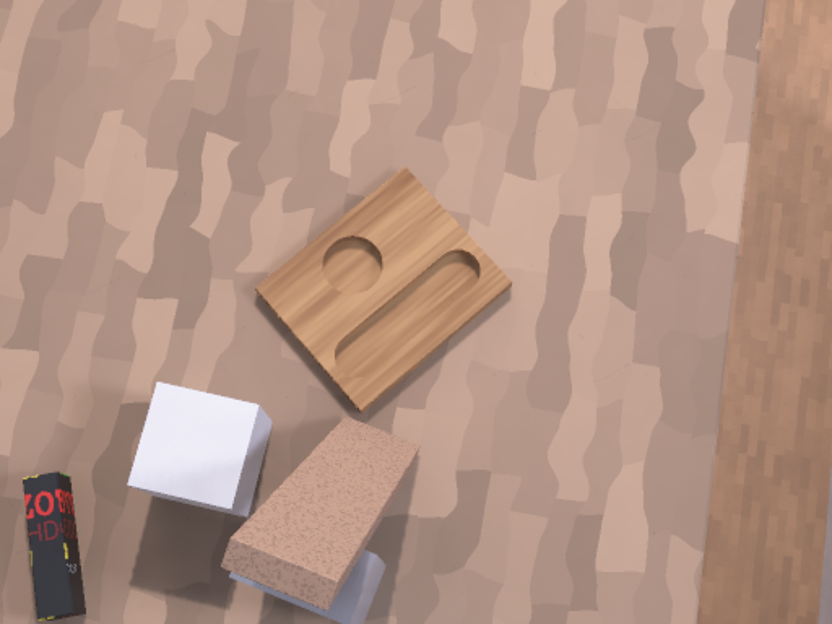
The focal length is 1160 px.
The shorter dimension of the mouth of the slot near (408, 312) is 1.0 inches.
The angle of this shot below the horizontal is 75°.
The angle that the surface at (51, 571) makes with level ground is 0°.
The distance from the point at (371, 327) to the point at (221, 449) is 4.8 inches.
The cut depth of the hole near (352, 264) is 0.3 inches.
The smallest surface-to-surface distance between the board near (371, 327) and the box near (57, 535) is 5.8 inches.
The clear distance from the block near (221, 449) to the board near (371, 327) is 1.6 inches.
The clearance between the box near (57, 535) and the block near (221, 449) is 1.7 inches.
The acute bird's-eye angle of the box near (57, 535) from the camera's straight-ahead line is 9°.
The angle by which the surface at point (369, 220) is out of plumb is 90°.
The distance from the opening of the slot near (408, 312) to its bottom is 0.3 inches.
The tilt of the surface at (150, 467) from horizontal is 0°.
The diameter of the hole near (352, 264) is 1.4 inches.
